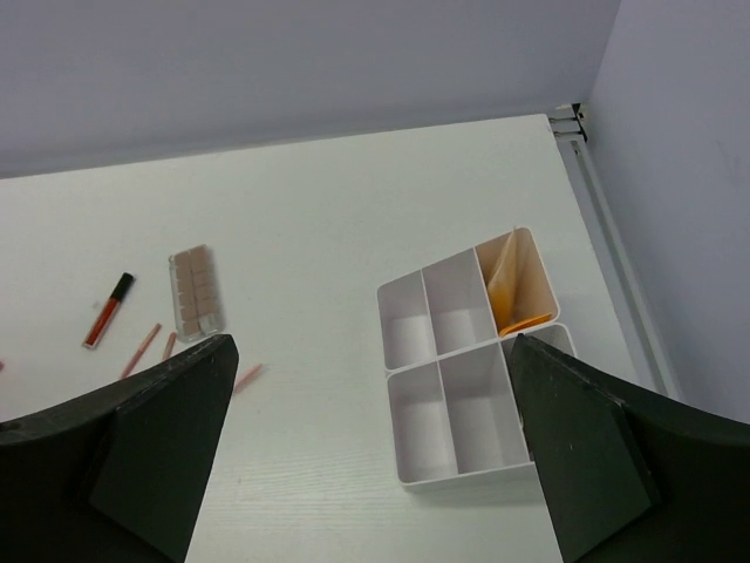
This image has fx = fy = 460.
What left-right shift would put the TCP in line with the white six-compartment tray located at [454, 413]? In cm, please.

8.0 centimetres to the right

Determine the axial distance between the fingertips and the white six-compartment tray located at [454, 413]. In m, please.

roughly 0.115 metres

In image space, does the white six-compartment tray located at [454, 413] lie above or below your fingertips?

below

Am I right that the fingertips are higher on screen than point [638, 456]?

yes

